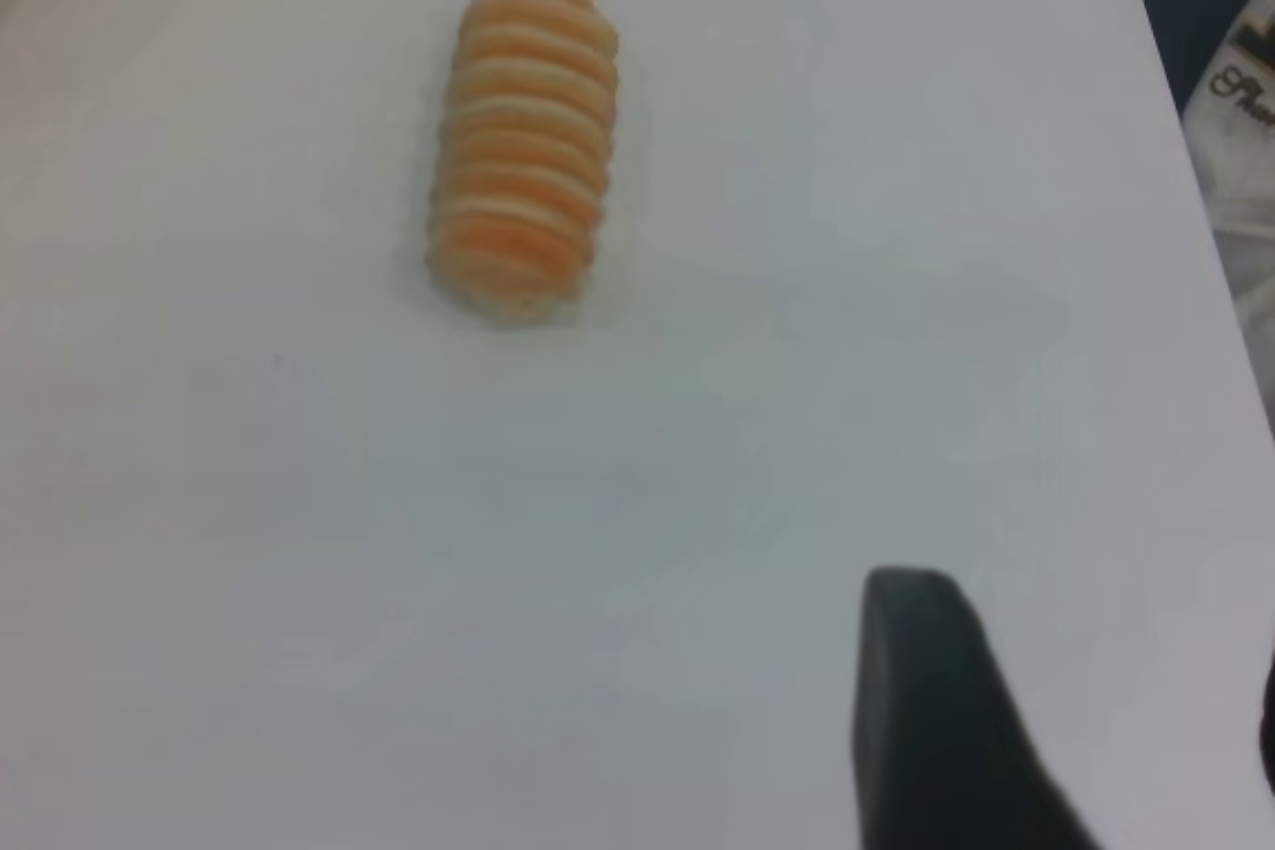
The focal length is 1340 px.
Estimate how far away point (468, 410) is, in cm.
46.7
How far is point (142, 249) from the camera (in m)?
0.489
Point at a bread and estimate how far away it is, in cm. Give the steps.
Position in the image: (527, 131)
Opposite edges: (443, 137), (609, 159)
Size in the image = √((609 − 443)² + (159 − 137)²) = 167 px
True size ≈ 6.1 cm
Depth = focal length × true size ÷ size in the image = 1340 × 6.1 ÷ 167 = 48.9 cm
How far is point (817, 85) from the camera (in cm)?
56.0
